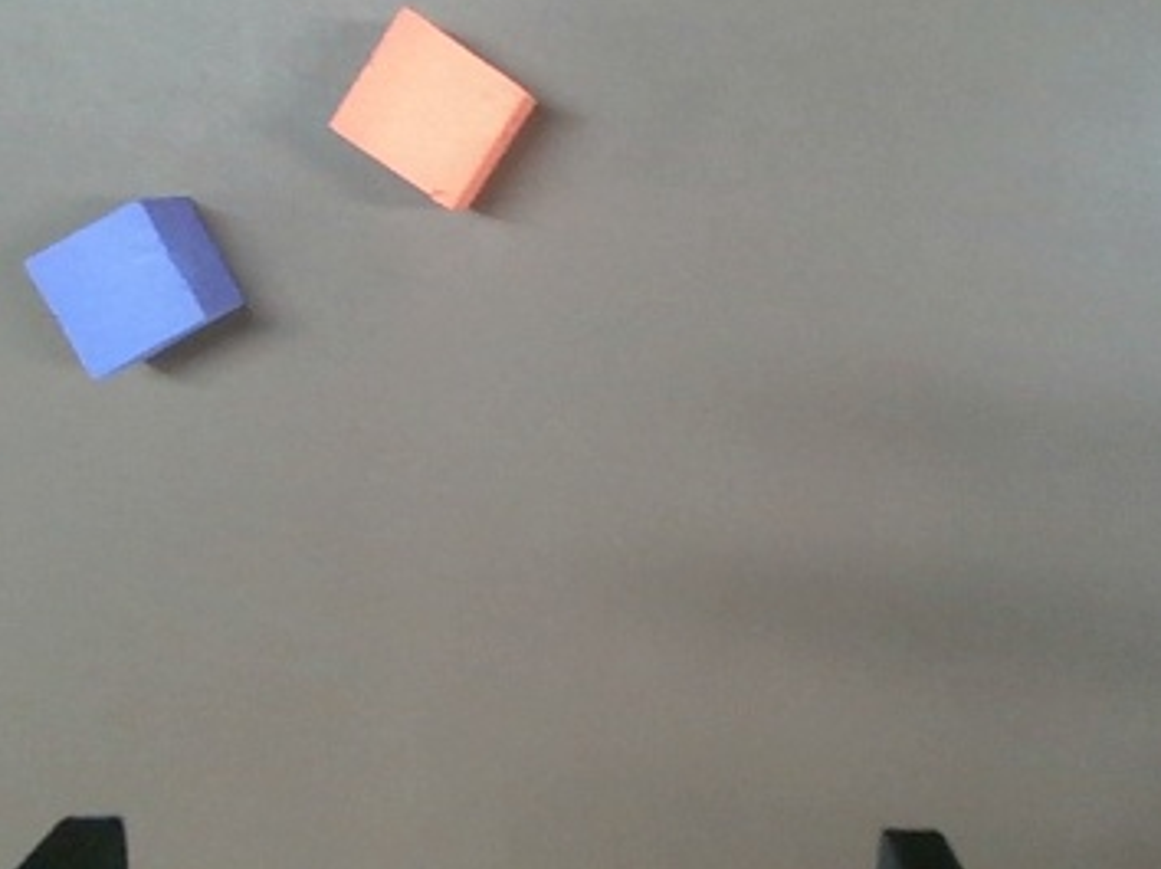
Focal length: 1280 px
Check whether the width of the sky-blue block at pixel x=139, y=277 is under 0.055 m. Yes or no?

No

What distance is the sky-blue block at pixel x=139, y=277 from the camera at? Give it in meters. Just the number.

0.552

